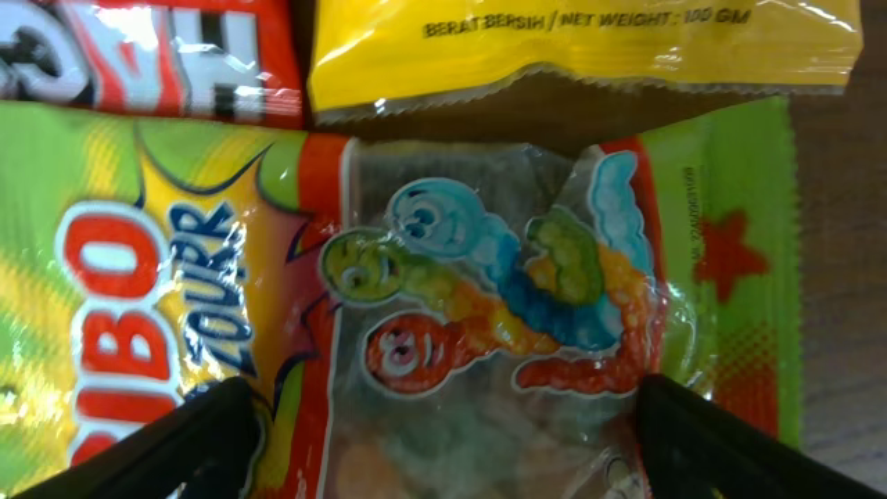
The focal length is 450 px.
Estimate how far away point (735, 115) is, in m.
0.088
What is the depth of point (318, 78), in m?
0.093
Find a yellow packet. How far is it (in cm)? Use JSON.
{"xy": [438, 50], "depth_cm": 9.0}
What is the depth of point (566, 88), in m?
0.096
